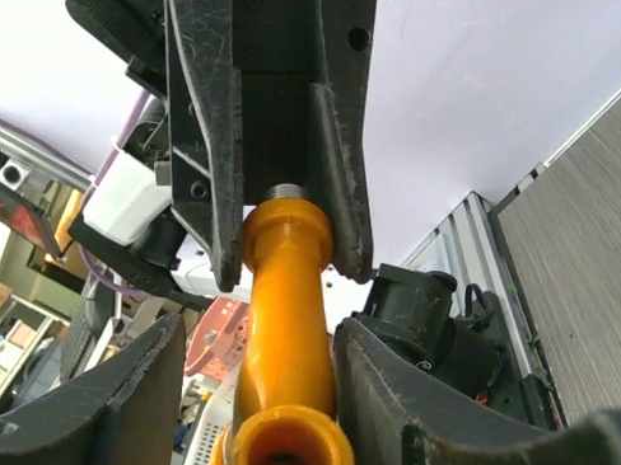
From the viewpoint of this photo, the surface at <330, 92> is 0.170 metres away.
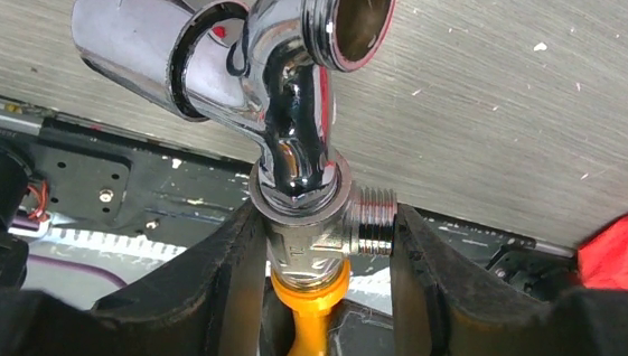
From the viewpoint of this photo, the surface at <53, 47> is 0.328 metres away.
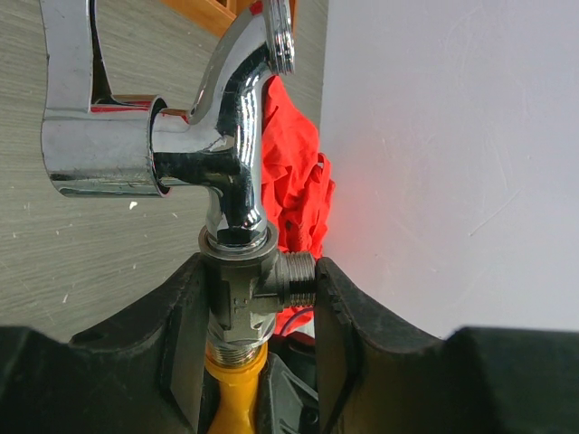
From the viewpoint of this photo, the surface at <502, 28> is 0.701 metres away.
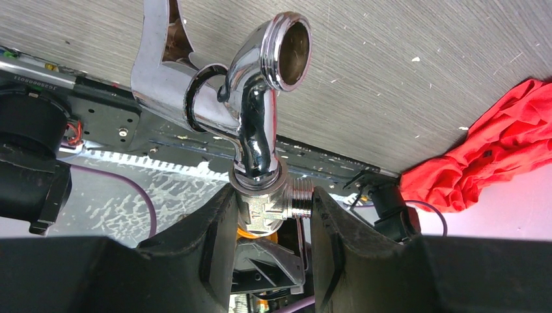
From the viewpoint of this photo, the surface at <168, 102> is 0.104 metres away.
